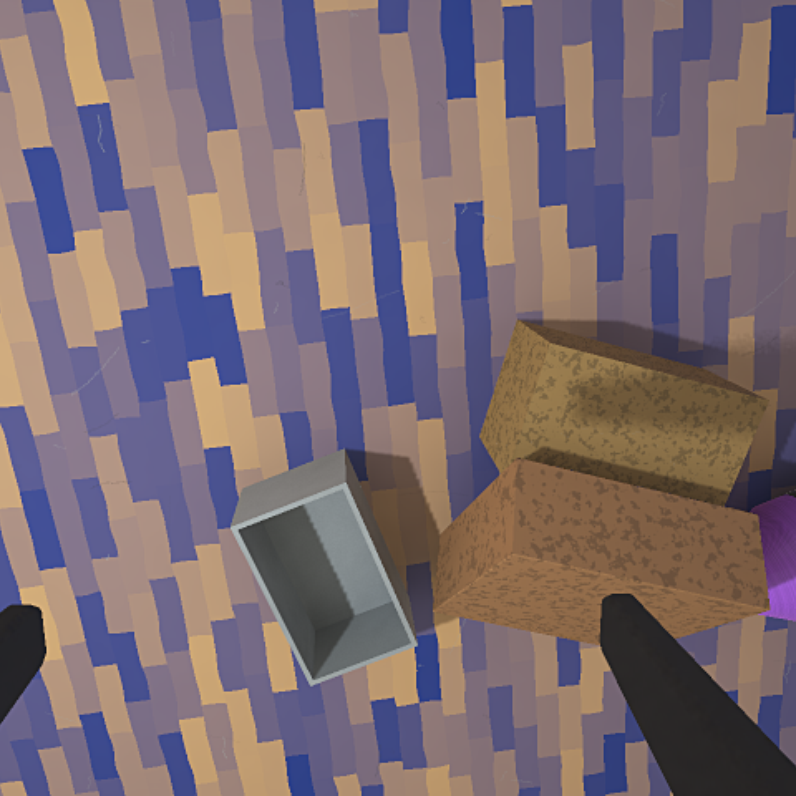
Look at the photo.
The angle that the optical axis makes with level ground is 73 deg.
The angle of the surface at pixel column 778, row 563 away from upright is 38 deg.
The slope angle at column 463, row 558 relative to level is 90 deg.
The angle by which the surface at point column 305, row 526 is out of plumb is 90 deg.
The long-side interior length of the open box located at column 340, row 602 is 8.7 centimetres.
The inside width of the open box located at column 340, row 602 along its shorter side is 5.1 centimetres.
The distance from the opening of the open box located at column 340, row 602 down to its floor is 4.1 centimetres.
